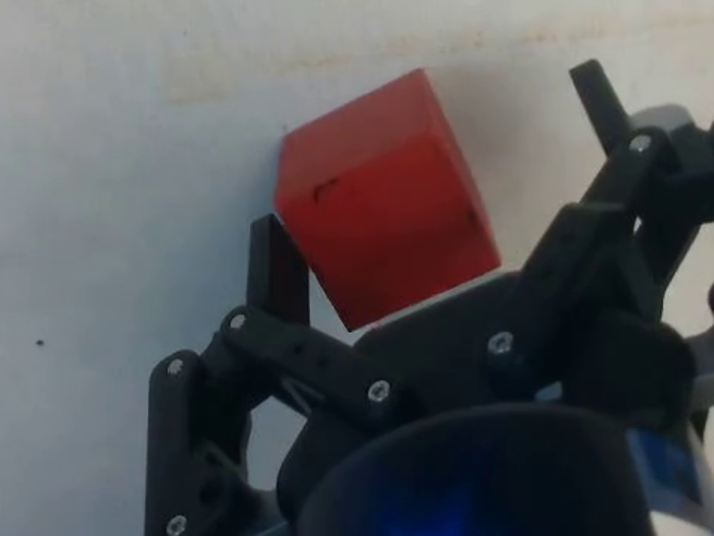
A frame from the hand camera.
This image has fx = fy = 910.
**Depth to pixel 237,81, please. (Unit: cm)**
Roughly 28.4 cm from the viewpoint.

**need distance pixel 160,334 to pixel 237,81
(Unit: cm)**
Best guess: 10.0 cm.

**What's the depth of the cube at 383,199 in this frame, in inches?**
9.8 in, roughly.

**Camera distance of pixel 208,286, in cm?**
32.0 cm, roughly.

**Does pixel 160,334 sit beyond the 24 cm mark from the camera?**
yes

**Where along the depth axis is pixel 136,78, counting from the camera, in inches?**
Approximately 11.1 in.

